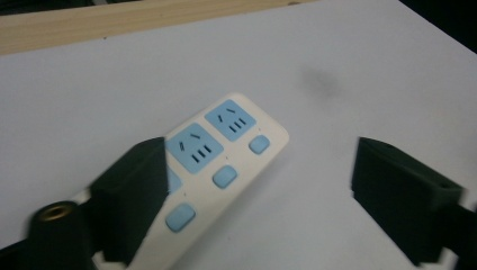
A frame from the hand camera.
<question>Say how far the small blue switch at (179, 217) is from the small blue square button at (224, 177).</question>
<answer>4.2 centimeters</answer>
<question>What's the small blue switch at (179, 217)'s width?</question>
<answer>1.3 centimeters</answer>
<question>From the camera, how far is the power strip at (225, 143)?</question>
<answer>19.5 centimeters</answer>
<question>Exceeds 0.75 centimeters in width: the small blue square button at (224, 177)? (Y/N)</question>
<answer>Y</answer>
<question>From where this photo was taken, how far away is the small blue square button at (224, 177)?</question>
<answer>17.9 centimeters</answer>
